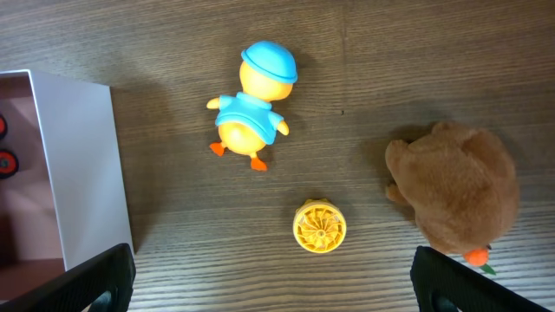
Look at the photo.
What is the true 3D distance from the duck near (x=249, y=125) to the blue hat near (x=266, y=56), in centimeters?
6.0
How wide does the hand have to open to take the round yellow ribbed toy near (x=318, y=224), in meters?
0.050
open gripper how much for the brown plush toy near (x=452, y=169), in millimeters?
90
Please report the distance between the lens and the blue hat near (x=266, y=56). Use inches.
9.4
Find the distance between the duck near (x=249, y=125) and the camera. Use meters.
0.243
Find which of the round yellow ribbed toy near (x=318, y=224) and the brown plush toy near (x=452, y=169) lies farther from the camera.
round yellow ribbed toy
